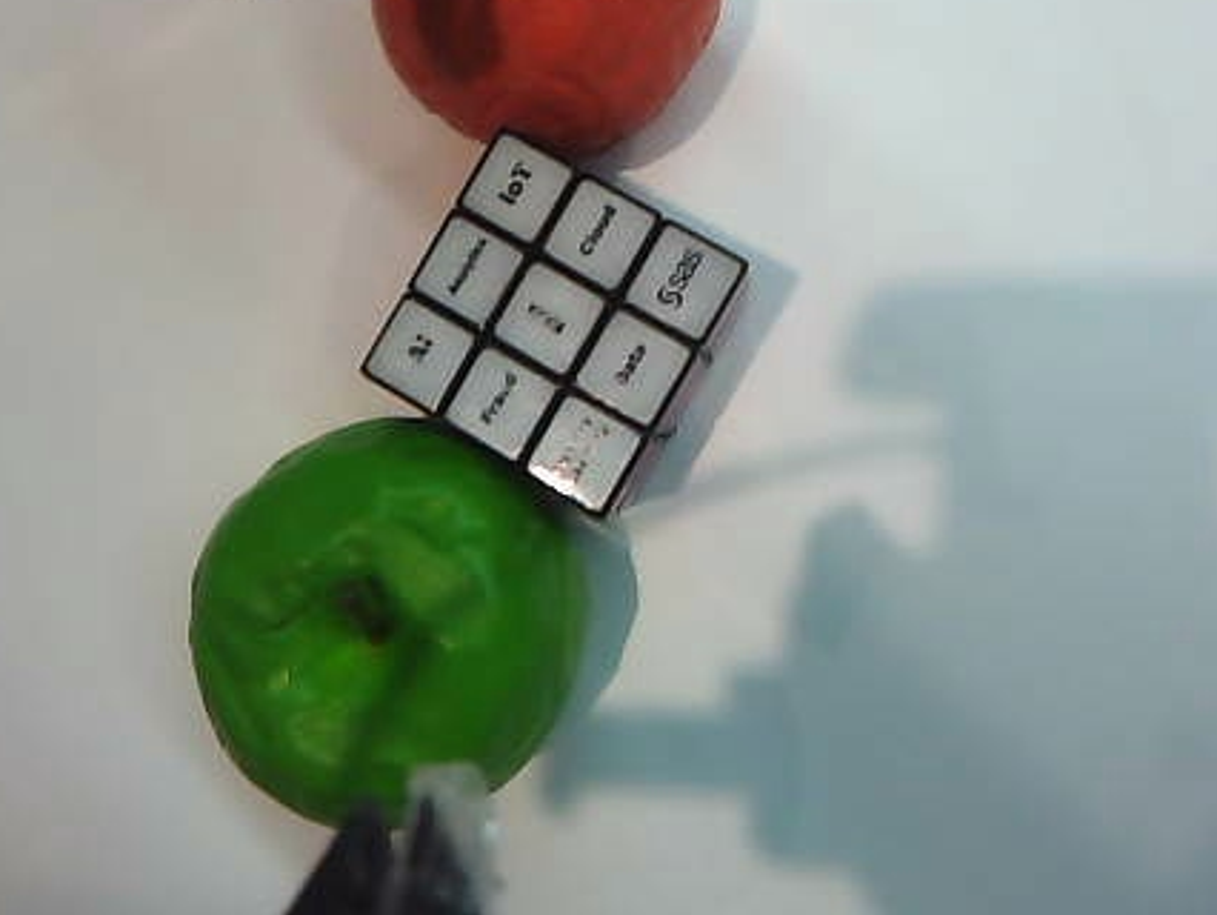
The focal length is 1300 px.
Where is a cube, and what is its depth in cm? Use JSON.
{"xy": [558, 321], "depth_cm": 25.2}
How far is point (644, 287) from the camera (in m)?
0.250
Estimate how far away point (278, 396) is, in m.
0.319
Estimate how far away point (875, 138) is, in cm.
30.2
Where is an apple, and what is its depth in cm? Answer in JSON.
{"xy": [389, 619], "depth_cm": 24.2}
